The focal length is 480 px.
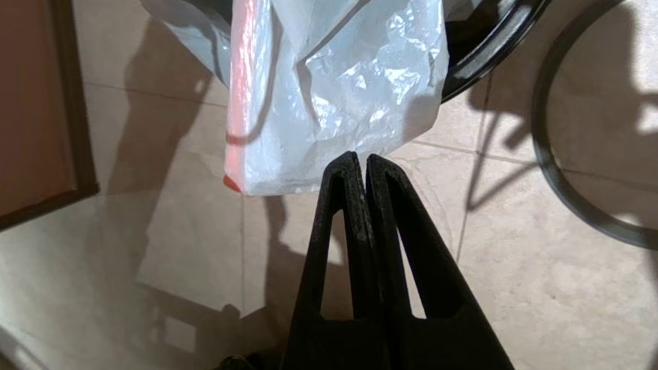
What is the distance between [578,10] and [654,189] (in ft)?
0.594

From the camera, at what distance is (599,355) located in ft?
1.732

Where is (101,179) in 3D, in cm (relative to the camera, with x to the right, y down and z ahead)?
(-38.6, -1.0, 81.3)

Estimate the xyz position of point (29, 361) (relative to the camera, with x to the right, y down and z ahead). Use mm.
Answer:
(-706, 415, 1122)

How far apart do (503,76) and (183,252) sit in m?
0.546

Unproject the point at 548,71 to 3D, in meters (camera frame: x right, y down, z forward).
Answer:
(0.209, -0.108, 0.462)

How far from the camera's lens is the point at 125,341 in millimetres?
924

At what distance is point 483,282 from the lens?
0.562 m

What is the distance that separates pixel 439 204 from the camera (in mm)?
557

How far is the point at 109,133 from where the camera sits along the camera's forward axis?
768 mm

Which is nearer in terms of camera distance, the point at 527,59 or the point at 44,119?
the point at 527,59

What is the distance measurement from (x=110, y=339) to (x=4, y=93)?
51.2 centimetres

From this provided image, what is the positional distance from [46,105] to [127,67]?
147mm

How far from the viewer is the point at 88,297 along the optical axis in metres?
0.935

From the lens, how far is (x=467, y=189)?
53.6 centimetres

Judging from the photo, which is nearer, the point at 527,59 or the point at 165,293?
the point at 527,59

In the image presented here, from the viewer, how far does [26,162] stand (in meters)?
0.726

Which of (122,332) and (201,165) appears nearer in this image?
(201,165)

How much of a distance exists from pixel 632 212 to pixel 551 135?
107 millimetres

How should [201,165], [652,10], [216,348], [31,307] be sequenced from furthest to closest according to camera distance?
1. [31,307]
2. [216,348]
3. [201,165]
4. [652,10]

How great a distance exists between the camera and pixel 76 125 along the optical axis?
0.773 metres

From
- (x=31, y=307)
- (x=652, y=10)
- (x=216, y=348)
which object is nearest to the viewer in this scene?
(x=652, y=10)

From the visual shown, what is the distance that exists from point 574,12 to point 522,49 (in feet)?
0.173
